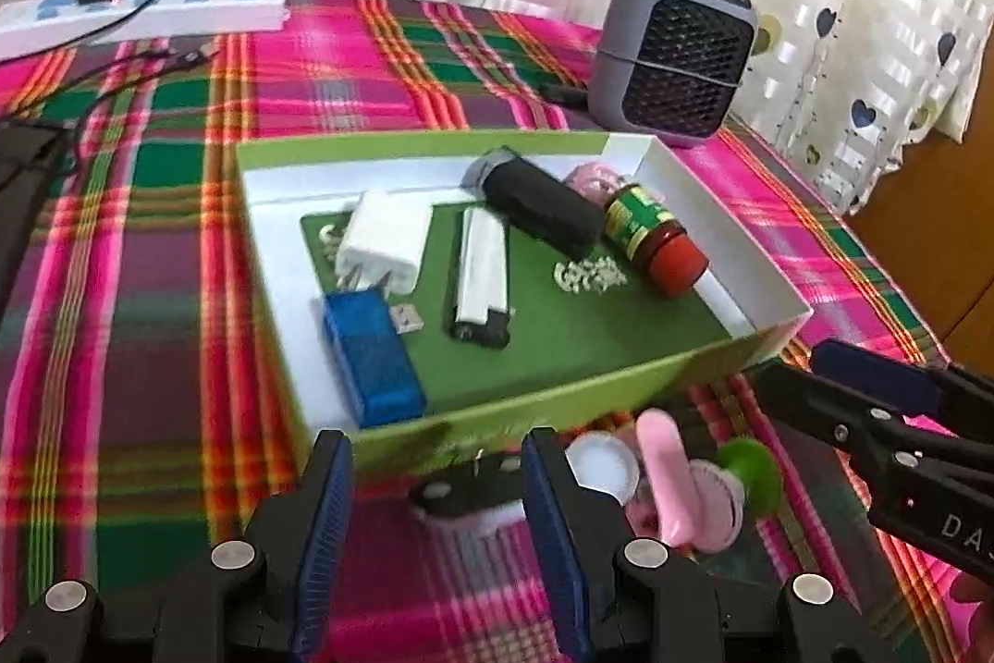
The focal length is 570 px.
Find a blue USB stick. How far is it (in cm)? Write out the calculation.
Location: (378, 377)
Edge pixels: (338, 368), (403, 344)
Size in the image = sqrt((403 - 338)^2 + (368 - 344)^2) = 69 px
Real size: about 2.4 cm
Distance from the camera = focal length * real size / size in the image = 570 * 2.4 / 69 = 19.8 cm
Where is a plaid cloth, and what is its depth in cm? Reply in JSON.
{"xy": [121, 435], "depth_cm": 16.4}
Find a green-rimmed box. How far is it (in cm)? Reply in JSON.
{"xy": [291, 180], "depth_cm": 24.8}
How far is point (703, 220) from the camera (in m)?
0.291
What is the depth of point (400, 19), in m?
0.468
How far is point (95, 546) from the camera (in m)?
0.137
